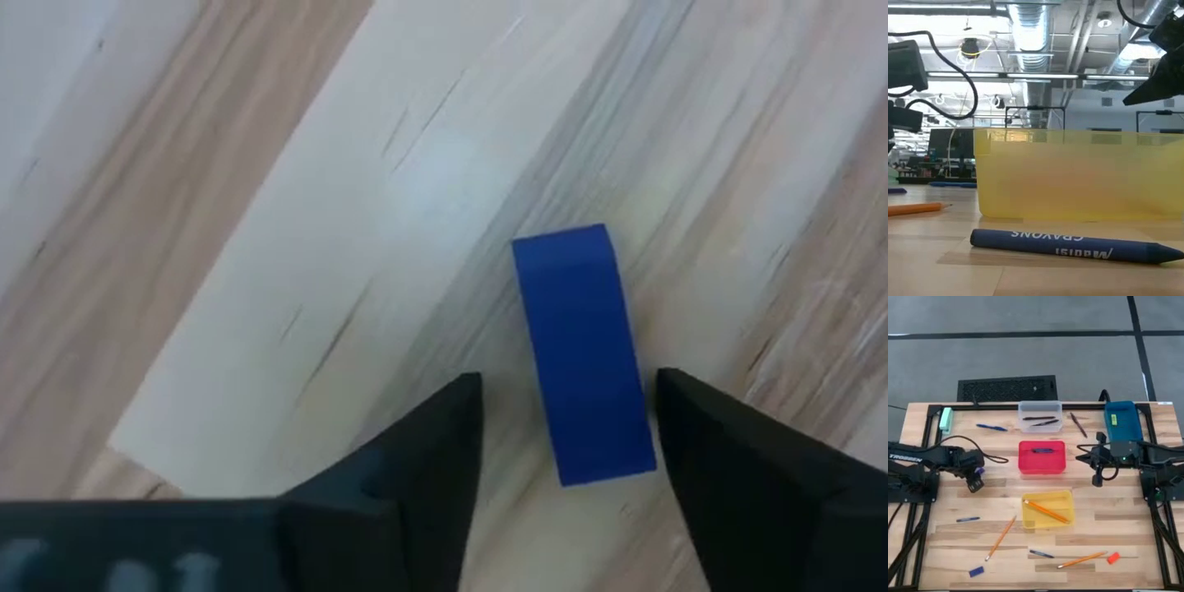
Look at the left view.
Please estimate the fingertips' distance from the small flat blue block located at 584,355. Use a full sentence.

Right now, the small flat blue block located at 584,355 is 14 millimetres from the gripper tips.

